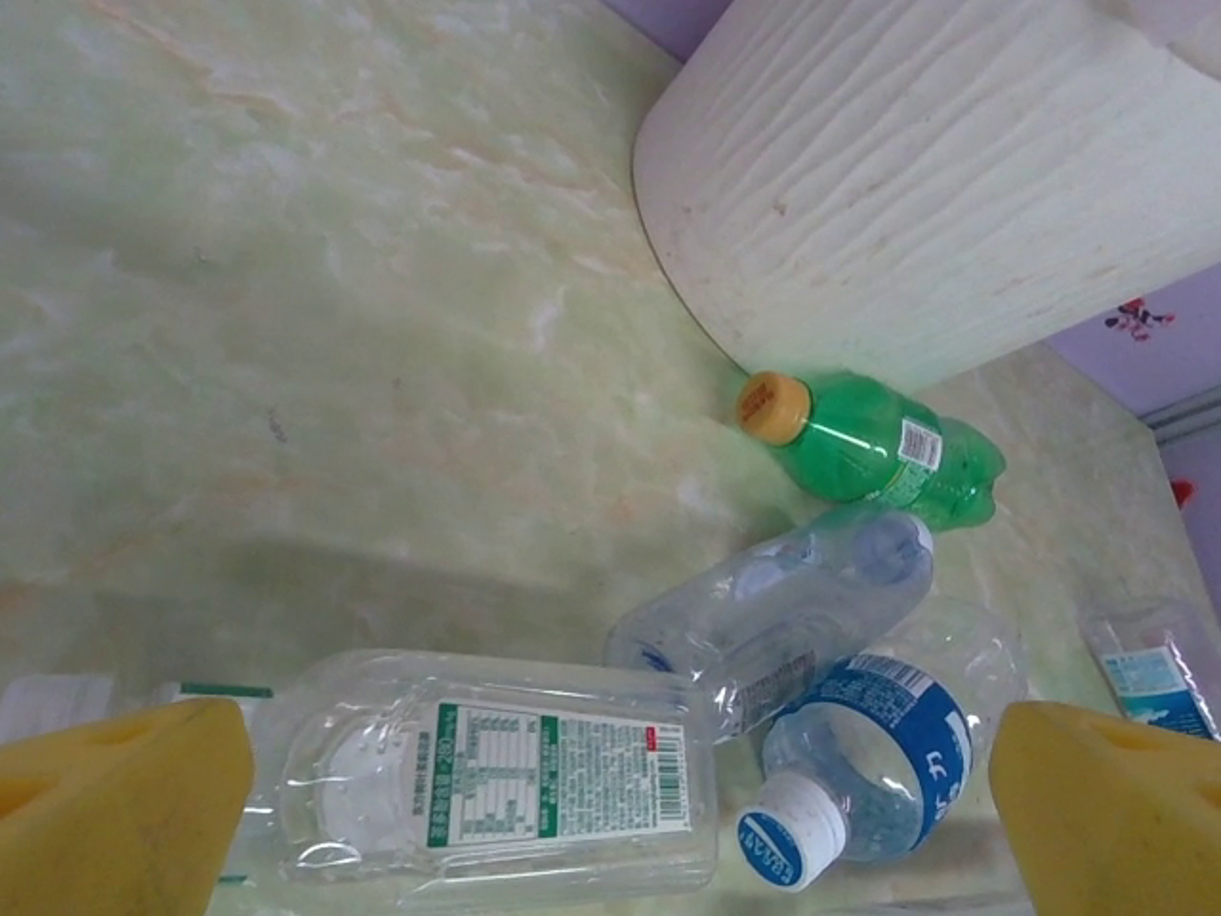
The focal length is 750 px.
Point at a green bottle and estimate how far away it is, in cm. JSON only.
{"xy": [853, 439], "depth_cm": 33.3}
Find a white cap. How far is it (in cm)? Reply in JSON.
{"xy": [794, 831], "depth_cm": 23.2}
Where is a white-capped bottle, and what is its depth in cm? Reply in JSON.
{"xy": [870, 758], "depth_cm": 25.4}
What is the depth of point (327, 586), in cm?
22.1
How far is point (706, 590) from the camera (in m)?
0.250
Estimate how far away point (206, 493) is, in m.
0.211
